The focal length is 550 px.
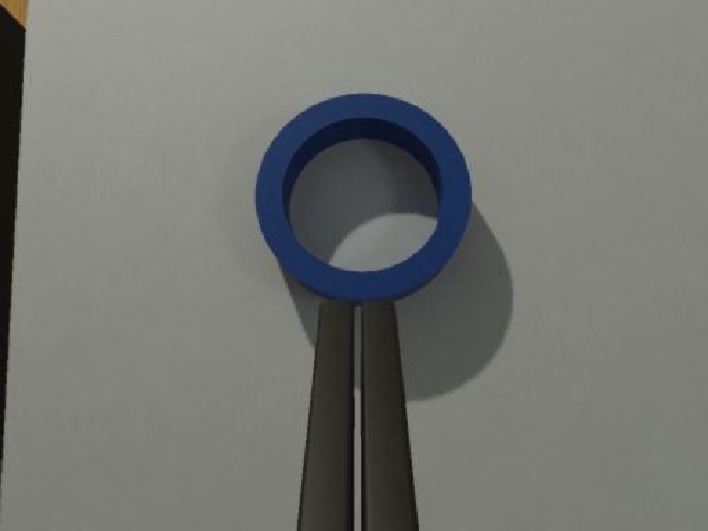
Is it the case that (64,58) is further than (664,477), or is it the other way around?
(64,58)

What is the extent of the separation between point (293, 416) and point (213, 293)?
0.072 metres

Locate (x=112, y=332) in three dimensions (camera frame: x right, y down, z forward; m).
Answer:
(-0.119, 0.033, 0.270)

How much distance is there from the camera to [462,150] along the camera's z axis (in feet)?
0.934

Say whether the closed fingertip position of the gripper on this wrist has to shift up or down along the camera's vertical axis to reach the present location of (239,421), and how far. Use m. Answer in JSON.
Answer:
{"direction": "down", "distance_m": 0.060}

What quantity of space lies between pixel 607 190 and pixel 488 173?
0.060 m

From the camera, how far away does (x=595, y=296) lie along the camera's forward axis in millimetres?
267

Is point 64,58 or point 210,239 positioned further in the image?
point 64,58

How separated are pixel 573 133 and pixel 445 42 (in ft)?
0.275

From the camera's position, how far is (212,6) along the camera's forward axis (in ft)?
1.007

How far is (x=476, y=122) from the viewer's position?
0.288m

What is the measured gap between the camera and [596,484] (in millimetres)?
249

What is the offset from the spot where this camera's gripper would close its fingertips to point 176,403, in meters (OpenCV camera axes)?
(-0.086, 0.052, 0.179)

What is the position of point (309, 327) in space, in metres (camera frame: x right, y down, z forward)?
(-0.022, 0.030, 0.268)

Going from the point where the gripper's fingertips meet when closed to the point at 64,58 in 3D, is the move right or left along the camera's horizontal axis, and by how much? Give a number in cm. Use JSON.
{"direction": "left", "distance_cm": 16.1}

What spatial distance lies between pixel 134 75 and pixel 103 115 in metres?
0.028

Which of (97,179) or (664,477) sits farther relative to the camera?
(97,179)

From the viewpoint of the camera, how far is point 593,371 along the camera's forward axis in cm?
25.9

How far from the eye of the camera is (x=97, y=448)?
0.849 ft

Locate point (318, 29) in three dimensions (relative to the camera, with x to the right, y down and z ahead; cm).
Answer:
(-1.9, -13.0, 30.2)

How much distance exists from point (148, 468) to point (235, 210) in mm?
130

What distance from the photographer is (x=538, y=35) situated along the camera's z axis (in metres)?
0.297

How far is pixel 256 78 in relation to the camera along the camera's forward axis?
29.7cm

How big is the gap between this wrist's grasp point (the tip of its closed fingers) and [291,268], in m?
0.169

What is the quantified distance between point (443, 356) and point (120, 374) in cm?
15.6
